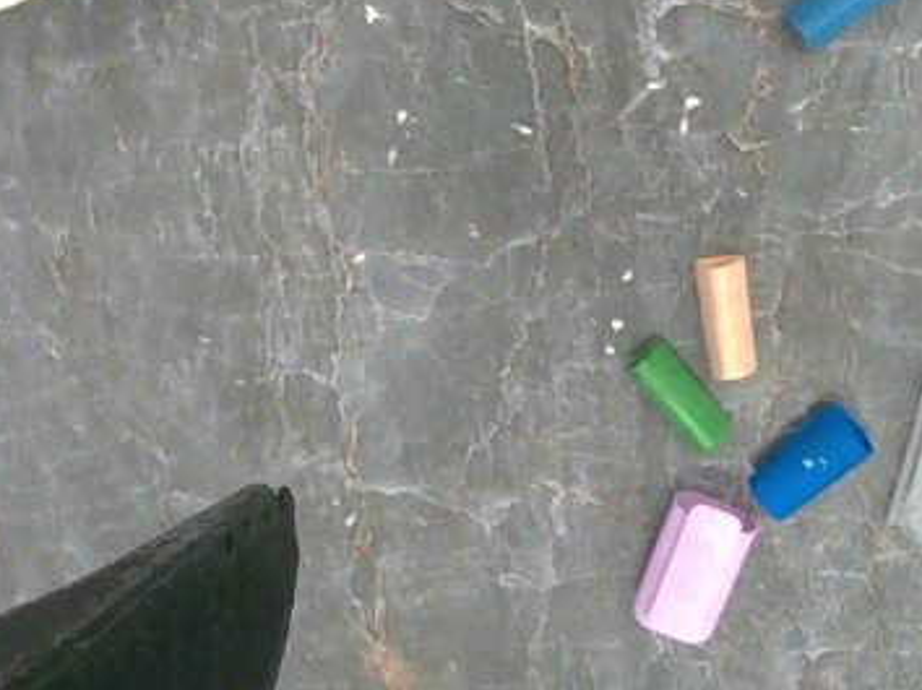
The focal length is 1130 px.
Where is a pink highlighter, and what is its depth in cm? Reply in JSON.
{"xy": [701, 542], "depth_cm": 29.6}
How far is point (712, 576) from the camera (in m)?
0.299
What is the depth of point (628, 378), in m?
0.302
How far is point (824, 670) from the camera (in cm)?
32.1
